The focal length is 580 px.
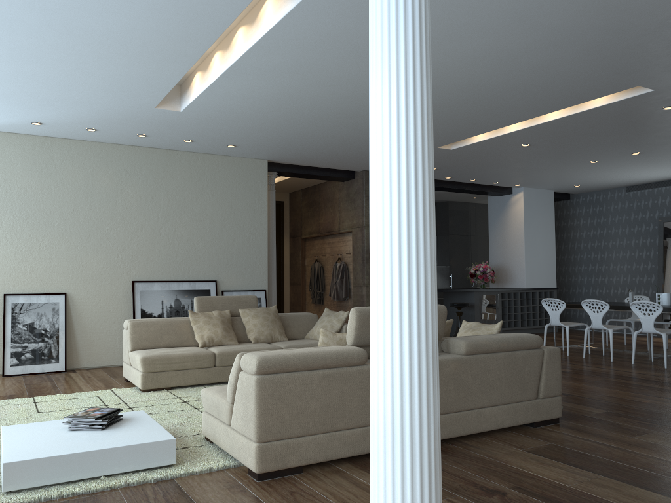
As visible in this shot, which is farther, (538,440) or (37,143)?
(37,143)

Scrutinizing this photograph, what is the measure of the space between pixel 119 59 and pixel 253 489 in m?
3.67

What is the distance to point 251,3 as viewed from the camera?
4.56 m

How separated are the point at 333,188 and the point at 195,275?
349 cm

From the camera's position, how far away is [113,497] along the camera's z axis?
3028 mm

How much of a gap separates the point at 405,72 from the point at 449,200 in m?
12.5

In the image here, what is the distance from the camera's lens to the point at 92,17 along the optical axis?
4.11 meters

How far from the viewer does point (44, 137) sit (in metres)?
7.44

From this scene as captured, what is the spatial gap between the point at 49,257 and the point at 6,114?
6.08 ft

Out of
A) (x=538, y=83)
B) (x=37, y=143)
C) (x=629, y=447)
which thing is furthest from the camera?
(x=37, y=143)

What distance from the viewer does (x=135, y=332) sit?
6331 millimetres

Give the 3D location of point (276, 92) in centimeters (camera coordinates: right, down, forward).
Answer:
(-59, -158, 579)

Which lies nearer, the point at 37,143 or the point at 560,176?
the point at 37,143

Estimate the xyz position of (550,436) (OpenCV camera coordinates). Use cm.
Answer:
(153, 132, 414)

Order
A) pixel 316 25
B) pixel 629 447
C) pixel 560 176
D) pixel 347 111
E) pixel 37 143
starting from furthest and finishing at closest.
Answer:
pixel 560 176 > pixel 37 143 > pixel 347 111 > pixel 316 25 > pixel 629 447

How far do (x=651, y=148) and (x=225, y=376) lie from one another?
22.2 feet

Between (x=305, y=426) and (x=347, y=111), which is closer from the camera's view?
(x=305, y=426)

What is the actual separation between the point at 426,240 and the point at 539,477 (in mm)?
2426

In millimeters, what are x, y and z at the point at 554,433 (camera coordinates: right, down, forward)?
(1582, 1321, 4206)

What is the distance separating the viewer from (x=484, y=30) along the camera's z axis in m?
4.38

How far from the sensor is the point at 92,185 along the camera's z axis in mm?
7700

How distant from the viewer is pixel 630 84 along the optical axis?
5.62m

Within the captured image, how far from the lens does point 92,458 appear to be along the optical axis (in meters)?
3.24
